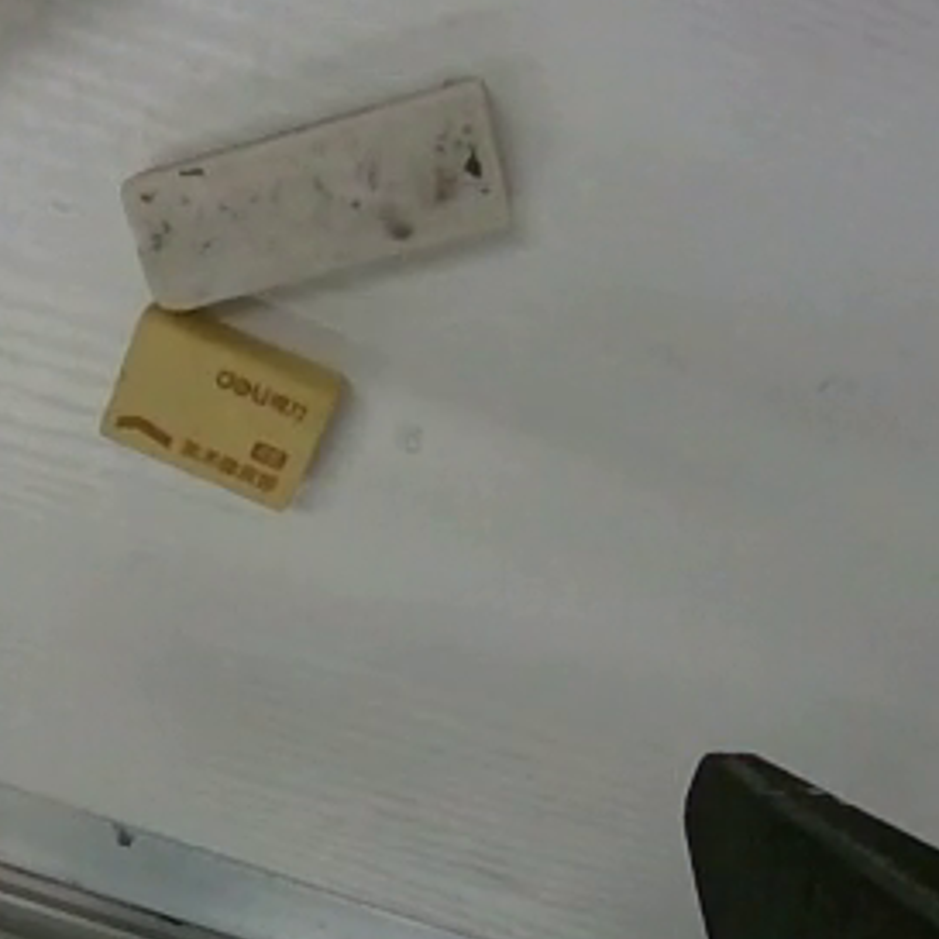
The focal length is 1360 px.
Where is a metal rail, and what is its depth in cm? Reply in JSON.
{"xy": [53, 847], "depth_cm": 27.7}
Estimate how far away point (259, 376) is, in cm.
20.5
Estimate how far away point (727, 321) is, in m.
0.202
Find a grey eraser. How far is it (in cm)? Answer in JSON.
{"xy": [321, 190], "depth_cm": 19.1}
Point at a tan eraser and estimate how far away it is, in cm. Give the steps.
Location: (225, 407)
Endpoints: (124, 361), (320, 446)
Size in the image = √((320 − 124)² + (446 − 361)²) = 214 px
True size ≈ 3.2 cm
Depth = focal length × true size / size in the image = 1360 × 3.2 / 214 = 20.3 cm
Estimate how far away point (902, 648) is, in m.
0.221
